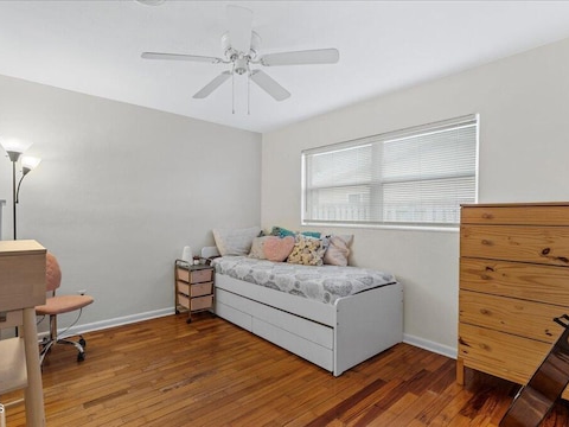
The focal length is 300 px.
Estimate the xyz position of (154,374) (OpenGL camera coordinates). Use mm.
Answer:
(-975, -1197, -2148)

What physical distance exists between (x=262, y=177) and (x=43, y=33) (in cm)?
300

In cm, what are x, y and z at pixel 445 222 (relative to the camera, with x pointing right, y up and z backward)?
(138, -8, -283)

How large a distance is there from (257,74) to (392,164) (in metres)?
1.76

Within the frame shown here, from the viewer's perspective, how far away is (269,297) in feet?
9.21

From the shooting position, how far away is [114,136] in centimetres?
301

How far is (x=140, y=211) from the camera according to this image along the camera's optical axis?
322cm

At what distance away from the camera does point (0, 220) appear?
1740 mm

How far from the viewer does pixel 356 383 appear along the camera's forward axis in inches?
86.7

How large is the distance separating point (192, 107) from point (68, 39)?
1.43m

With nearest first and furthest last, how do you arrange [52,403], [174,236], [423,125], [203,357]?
[52,403], [203,357], [423,125], [174,236]

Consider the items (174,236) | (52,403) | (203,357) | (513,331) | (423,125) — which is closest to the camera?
(52,403)

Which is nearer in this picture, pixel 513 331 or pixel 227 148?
pixel 513 331

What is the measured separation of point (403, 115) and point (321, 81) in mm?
870

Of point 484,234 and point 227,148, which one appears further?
point 227,148

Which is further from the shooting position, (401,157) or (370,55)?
(401,157)

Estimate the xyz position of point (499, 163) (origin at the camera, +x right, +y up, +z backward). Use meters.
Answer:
(1.62, 0.39, -2.52)

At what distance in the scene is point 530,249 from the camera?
6.58 ft

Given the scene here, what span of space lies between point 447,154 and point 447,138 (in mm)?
145

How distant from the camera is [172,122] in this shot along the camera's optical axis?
3470 millimetres

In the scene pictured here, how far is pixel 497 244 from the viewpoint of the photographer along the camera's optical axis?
212 centimetres

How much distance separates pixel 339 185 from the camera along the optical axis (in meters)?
3.61

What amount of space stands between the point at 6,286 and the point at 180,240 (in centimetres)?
262
